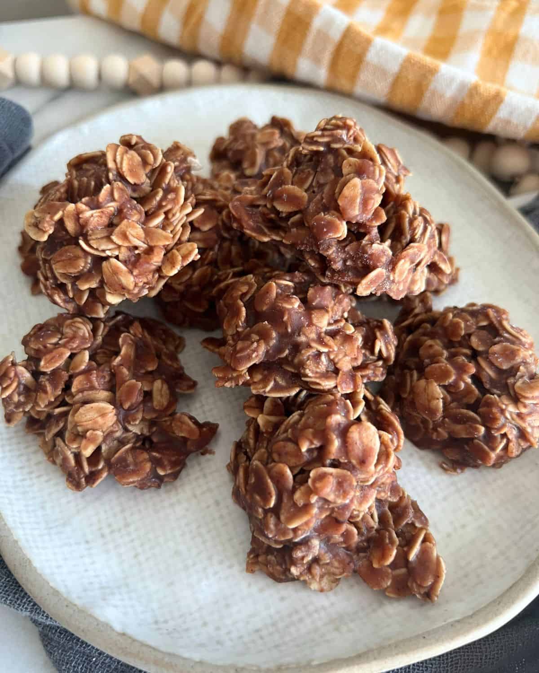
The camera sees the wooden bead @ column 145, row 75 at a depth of 446 millimetres.
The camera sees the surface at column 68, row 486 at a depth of 336 millimetres.
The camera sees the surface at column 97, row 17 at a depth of 462 millimetres.
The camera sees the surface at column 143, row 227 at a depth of 318 millimetres.
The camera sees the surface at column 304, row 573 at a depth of 319 millimetres.
